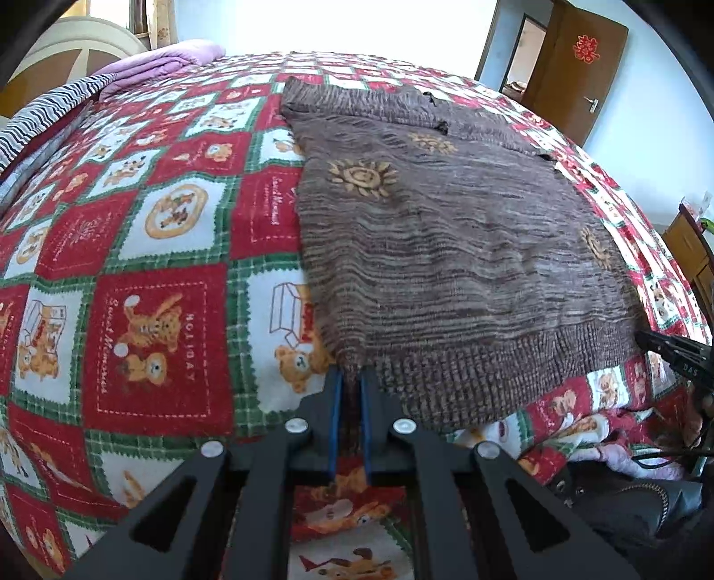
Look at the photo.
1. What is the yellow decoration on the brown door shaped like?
The decoration on the brown door is actually red, and it looks like a flower.
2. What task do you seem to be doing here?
Folding a sweater on a bed.
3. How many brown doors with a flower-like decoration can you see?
There is one brown door with a flower-like decoration.
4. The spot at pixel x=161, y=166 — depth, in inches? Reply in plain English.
7 in or so.
